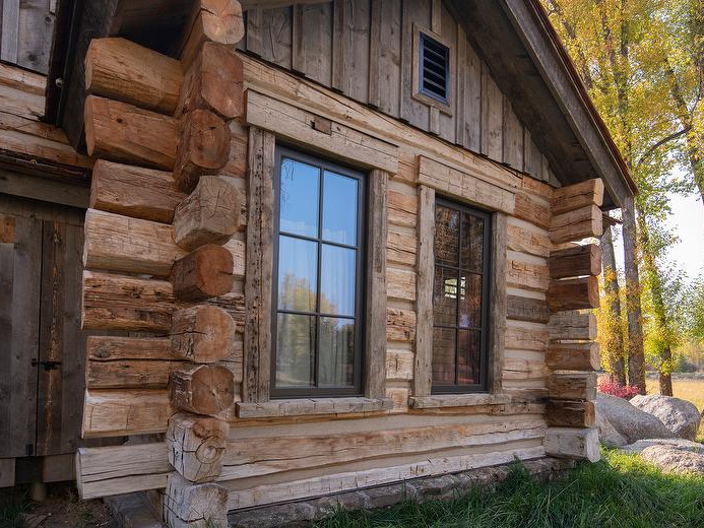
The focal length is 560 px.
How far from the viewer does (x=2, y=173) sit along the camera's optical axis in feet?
13.8

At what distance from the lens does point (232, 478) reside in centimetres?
359

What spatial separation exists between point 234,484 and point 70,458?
1.68 m

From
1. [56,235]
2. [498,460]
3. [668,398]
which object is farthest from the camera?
[668,398]

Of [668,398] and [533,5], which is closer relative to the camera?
[533,5]

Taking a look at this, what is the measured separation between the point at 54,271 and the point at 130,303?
169cm

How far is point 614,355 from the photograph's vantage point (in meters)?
13.5

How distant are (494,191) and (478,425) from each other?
2314mm

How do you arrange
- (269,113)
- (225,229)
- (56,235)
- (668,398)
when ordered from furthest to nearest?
1. (668,398)
2. (56,235)
3. (269,113)
4. (225,229)

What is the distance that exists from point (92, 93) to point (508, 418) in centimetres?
467

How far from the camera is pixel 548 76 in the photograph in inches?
217

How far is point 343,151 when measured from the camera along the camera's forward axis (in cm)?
428

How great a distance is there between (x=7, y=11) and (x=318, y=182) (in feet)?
8.87

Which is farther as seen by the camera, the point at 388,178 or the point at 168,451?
the point at 388,178

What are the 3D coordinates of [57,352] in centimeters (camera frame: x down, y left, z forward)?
(70, 233, 449)

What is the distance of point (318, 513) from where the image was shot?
387 centimetres

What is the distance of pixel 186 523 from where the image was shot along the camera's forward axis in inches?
118

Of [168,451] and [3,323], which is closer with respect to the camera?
[168,451]

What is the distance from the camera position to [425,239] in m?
4.91

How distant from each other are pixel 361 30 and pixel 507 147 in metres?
2.14

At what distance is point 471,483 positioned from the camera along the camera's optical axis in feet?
16.3

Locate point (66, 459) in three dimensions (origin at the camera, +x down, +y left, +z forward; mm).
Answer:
(1537, 2241, 4449)

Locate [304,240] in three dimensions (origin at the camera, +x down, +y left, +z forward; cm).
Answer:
(-18, 35, 418)
